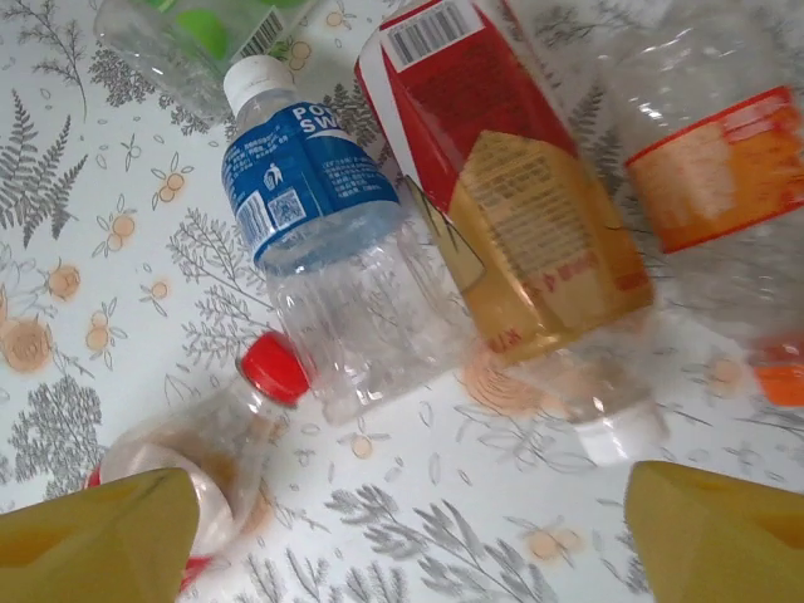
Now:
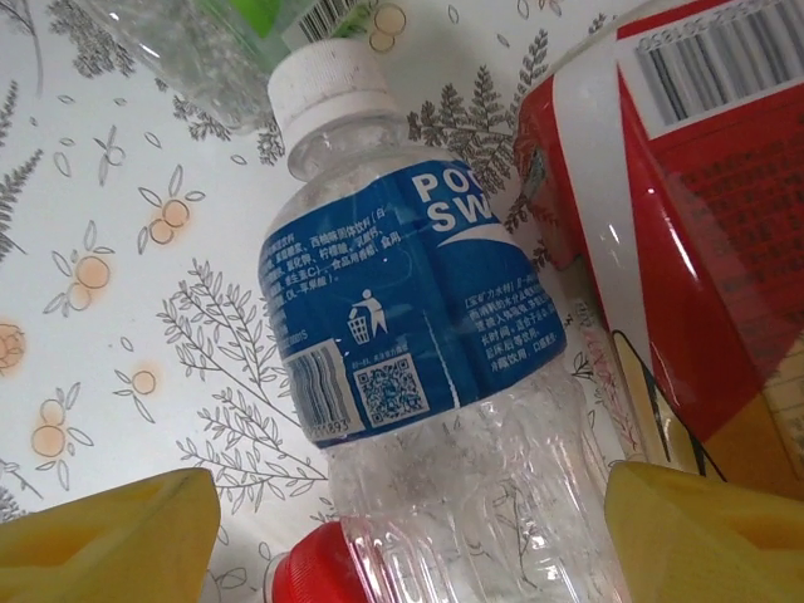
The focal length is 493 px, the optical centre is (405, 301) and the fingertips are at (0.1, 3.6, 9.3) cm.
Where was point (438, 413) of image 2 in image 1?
[312, 218]
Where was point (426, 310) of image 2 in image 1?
[302, 170]
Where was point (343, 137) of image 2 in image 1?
[265, 103]
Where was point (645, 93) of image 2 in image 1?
[393, 53]
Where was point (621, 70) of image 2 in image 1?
[382, 44]
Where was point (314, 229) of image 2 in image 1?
[246, 140]
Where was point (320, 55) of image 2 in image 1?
[248, 63]
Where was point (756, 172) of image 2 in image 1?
[446, 80]
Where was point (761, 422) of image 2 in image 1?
[462, 194]
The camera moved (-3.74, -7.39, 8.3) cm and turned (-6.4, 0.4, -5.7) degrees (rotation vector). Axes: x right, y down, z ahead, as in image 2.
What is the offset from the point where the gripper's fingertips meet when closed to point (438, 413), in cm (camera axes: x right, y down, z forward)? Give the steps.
In image 1: (312, 218)
Lens distortion: small
Corrected for the turn = (312, 218) rotated by (6.4, -0.4, 5.7) degrees = (318, 151)
Parallax in y = 151 - 413 = -262 px
Pixels from centre = 151 - 301 = -150 px
Depth = (focal length * move down - pixels from centre * move ahead) / parallax = (493 * (-7.39) - (-150) * 8.3) / (-262) = (-3643.27 - (-1245)) / (-262) = -2398.27 / (-262) = 9.2 cm
Right of the camera = (x - centre x) * depth / focal length = (438 - 405) * 9.2 / 493 = 0.6 cm
Down from the camera = (y - centre y) * depth / focal length = (413 - 301) * 9.2 / 493 = 2.1 cm
Offset = (right, down, depth) - fingertips = (0.6, 2.1, 9.2) - (0.1, 3.6, 9.3) = (0.5, -1.5, -0.1) cm
Is that point where the fingertips would close? maybe
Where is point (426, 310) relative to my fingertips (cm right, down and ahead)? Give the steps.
In image 1: (302, 170)
Lens distortion: small
Corrected for the turn = (302, 170) rotated by (6.4, -0.4, 5.7) degrees = (311, 98)
Parallax in y = 98 - 310 = -212 px
Pixels from centre = 98 - 301 = -203 px
Depth = (focal length * move down - pixels from centre * move ahead) / parallax = (493 * (-7.39) - (-203) * 8.3) / (-212) = (-3643.27 - (-1684.9)) / (-212) = -1958.37 / (-212) = 9.2 cm
Right of the camera = (x - centre x) * depth / focal length = (426 - 405) * 9.2 / 493 = 0.4 cm
Down from the camera = (y - centre y) * depth / focal length = (310 - 301) * 9.2 / 493 = 0.2 cm
Offset = (right, down, depth) - fingertips = (0.4, 0.2, 9.2) - (0.1, 3.6, 9.3) = (0.3, -3.4, -0.1) cm
Is that point where the fingertips would close? no
